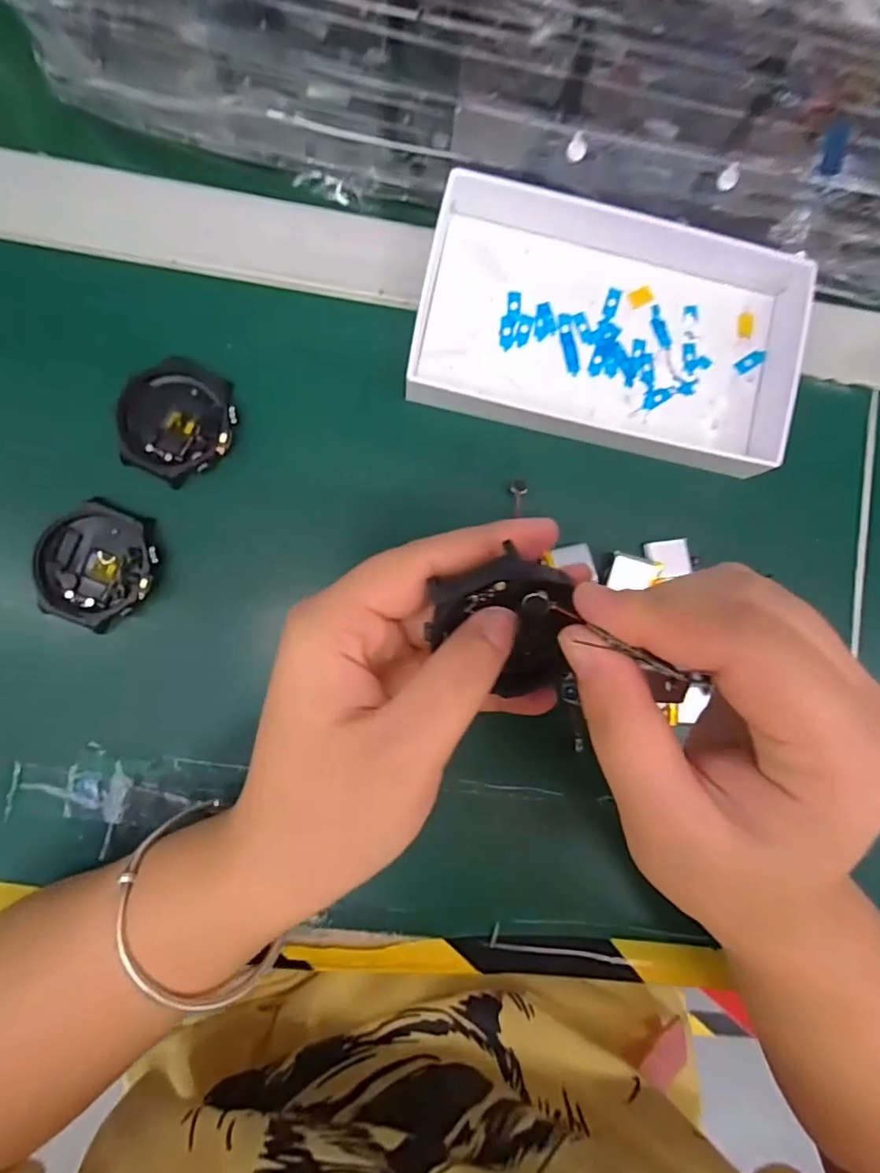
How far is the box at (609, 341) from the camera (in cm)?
27.1
